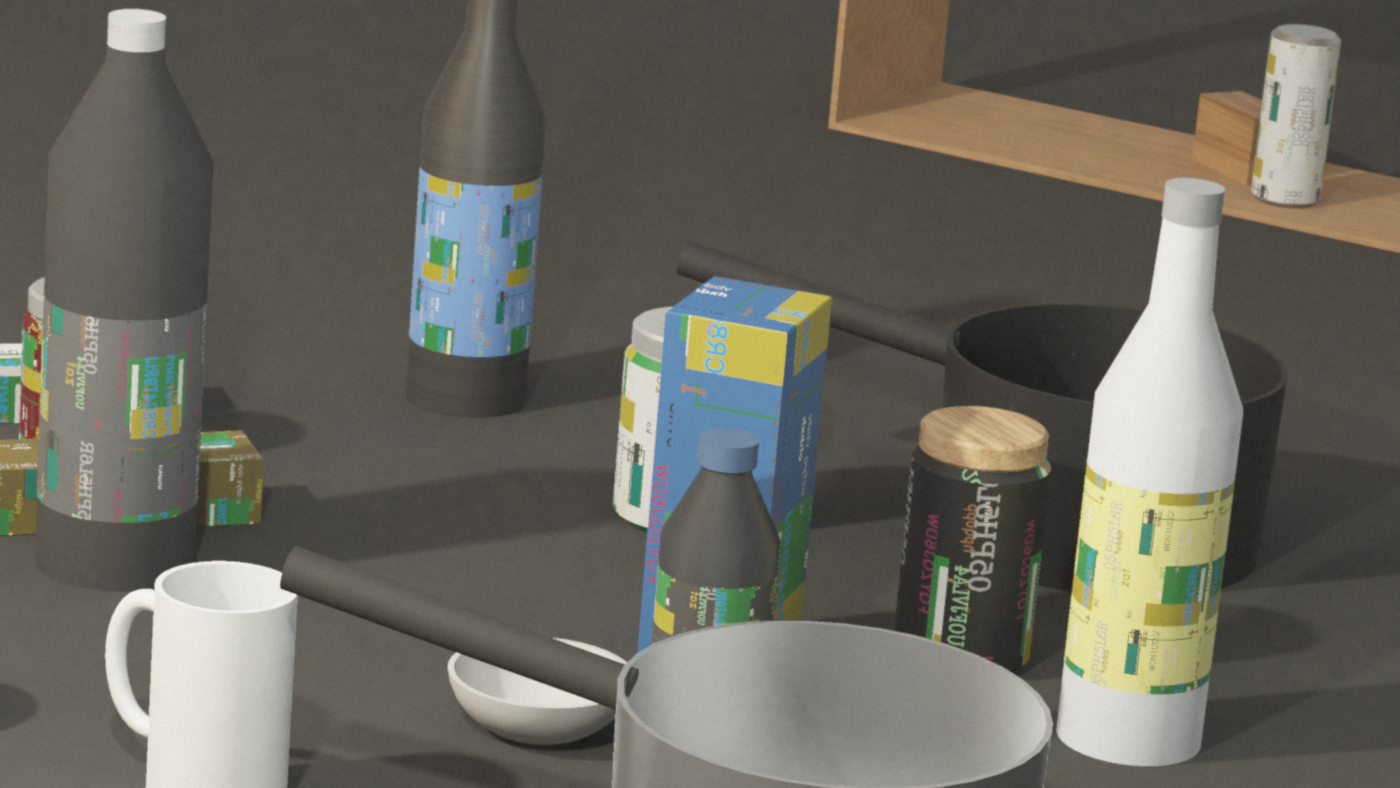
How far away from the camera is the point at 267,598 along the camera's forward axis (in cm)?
205.6

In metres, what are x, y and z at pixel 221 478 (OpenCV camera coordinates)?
(-0.272, 0.048, 2.416)

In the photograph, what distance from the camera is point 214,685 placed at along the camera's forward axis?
2007 mm

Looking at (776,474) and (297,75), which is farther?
(297,75)

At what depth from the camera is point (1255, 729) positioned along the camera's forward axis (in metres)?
2.260

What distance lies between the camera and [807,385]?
7.302ft

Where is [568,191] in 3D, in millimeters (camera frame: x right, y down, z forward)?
(-98, -151, 3163)

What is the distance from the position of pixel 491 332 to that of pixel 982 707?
69.9 centimetres

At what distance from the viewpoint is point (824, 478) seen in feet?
8.498

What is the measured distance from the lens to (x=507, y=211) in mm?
2608

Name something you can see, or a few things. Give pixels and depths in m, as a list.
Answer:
- bottle (1156,511): 2.156 m

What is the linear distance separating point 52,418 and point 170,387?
2.67 inches

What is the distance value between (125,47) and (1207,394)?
23.59 inches

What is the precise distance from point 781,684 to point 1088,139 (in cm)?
144.4

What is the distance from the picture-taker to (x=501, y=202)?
8.545 ft

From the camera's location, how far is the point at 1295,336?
295.8 centimetres

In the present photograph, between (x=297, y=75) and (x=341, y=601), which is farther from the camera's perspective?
(x=297, y=75)

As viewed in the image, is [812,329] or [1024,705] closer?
[1024,705]
